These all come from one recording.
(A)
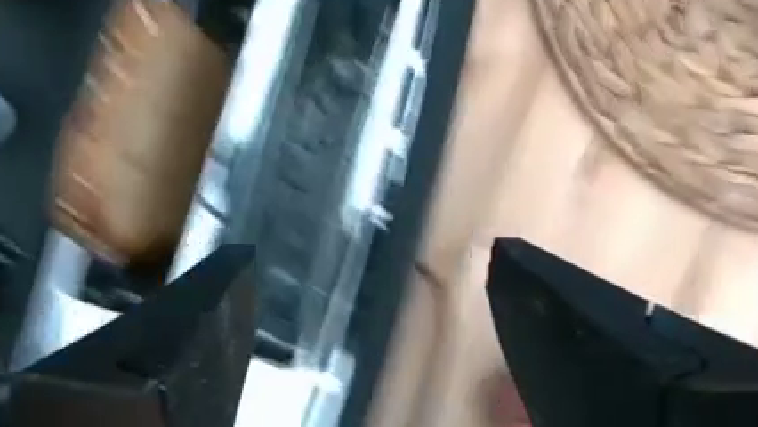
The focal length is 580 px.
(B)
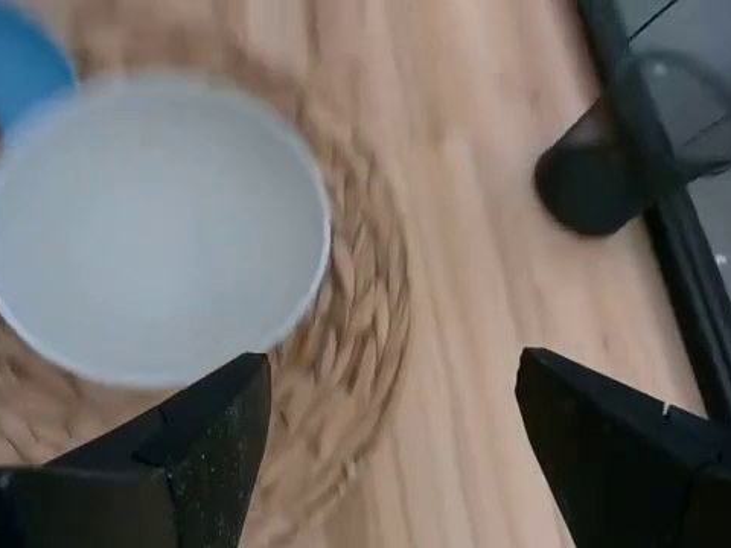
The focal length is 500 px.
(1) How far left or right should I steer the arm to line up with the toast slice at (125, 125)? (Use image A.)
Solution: Left: 68 mm.
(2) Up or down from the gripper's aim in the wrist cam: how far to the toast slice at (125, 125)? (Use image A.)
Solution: Up: 5 mm.
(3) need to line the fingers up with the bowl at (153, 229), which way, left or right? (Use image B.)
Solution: Left.
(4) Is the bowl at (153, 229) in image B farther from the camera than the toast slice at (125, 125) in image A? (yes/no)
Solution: Yes.
